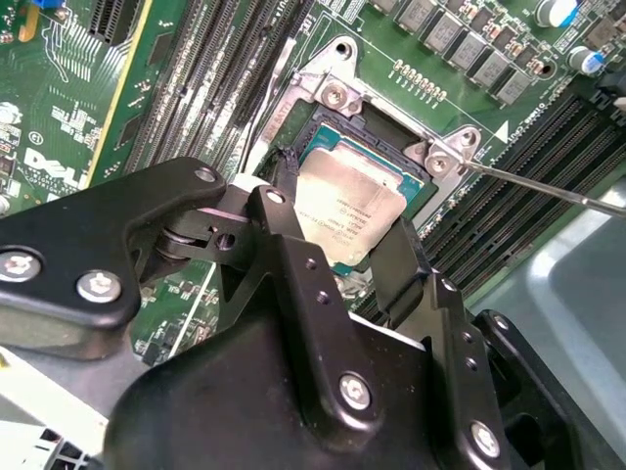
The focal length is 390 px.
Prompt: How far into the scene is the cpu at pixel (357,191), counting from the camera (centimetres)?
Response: 14.4 centimetres

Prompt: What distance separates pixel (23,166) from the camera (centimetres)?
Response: 15.4 centimetres

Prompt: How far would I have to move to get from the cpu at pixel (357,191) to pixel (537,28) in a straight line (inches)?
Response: 3.1 inches

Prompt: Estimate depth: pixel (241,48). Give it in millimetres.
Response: 127 millimetres

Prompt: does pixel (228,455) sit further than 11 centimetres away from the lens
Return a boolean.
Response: false

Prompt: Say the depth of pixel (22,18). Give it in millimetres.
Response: 114 millimetres

